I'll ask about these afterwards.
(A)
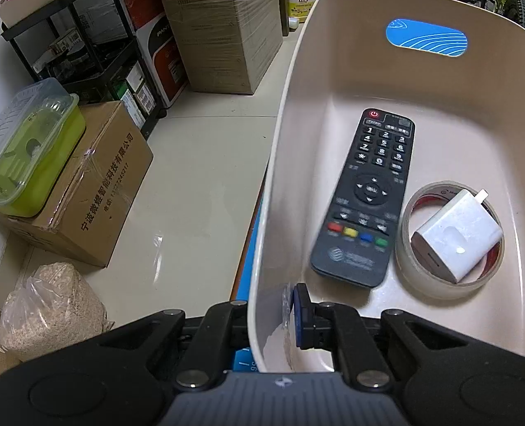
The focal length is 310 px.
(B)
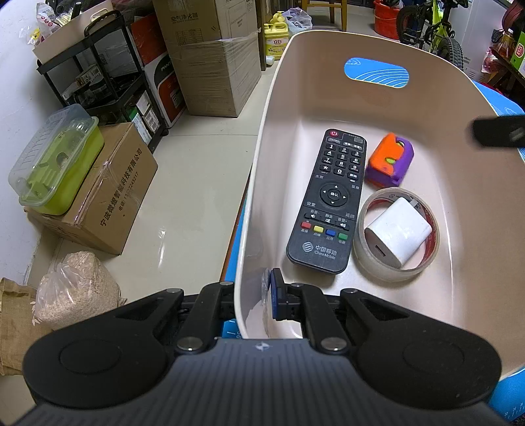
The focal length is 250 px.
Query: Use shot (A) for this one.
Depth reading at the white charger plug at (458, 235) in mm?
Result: 173 mm
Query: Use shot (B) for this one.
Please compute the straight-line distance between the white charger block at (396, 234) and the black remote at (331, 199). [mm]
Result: 65 mm
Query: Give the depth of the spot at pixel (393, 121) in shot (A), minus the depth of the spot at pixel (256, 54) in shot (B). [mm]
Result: -738 mm
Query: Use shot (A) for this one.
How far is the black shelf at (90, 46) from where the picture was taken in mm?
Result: 656 mm
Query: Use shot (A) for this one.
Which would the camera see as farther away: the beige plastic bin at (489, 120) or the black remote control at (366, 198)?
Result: the beige plastic bin
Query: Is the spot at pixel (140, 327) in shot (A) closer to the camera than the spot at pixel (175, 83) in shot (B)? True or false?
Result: true
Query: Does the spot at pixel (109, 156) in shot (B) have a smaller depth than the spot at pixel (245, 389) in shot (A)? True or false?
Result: false
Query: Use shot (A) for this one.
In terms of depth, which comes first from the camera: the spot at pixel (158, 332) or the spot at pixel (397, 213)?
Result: the spot at pixel (158, 332)
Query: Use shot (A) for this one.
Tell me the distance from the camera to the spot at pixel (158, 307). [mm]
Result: 676 mm
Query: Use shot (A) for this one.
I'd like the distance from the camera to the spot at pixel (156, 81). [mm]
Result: 922 mm
